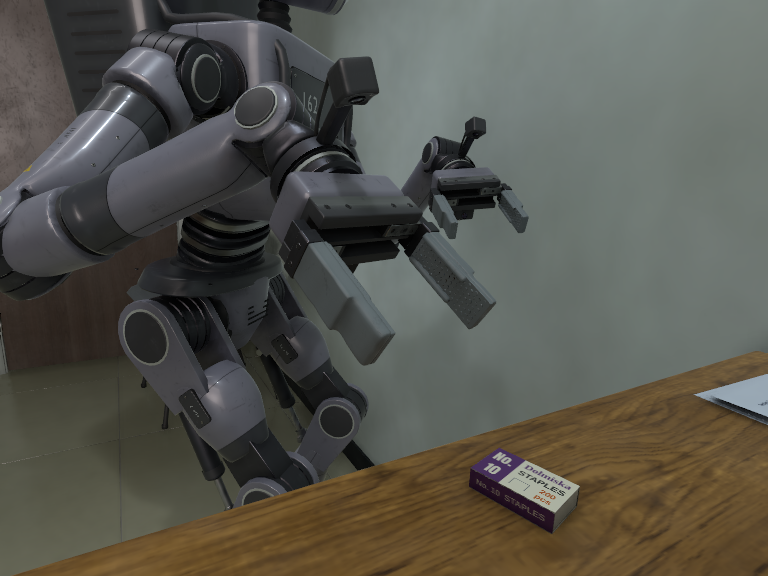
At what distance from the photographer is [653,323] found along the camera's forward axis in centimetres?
65.6

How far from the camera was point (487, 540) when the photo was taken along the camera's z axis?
23.2 cm

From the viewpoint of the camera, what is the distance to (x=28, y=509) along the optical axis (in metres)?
1.341

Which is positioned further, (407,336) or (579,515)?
(407,336)

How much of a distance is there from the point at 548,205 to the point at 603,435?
0.541 metres

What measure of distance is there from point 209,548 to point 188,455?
159.7 cm

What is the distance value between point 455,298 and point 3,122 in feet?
8.212

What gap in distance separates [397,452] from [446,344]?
0.437m

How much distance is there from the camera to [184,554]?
0.217 m

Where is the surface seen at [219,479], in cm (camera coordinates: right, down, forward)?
(-30.7, 35.7, 86.7)

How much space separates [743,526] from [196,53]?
2.217ft

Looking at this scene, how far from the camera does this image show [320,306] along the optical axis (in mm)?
275

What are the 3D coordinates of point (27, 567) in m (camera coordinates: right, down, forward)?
(-0.880, 0.690, 1.147)

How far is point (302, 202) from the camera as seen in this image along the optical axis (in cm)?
29.7

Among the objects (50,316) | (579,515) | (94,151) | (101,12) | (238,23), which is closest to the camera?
(579,515)

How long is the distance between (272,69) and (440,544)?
65.7cm

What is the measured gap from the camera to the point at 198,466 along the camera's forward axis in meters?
1.567

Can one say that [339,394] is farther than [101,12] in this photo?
Yes

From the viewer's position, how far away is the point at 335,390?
1.084m

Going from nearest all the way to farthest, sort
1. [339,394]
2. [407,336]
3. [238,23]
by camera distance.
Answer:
1. [238,23]
2. [339,394]
3. [407,336]

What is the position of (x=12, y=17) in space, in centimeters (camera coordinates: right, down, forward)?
(-156.9, -114.2, 196.2)

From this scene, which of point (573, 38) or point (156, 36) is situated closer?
point (156, 36)

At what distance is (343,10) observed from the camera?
1412 millimetres
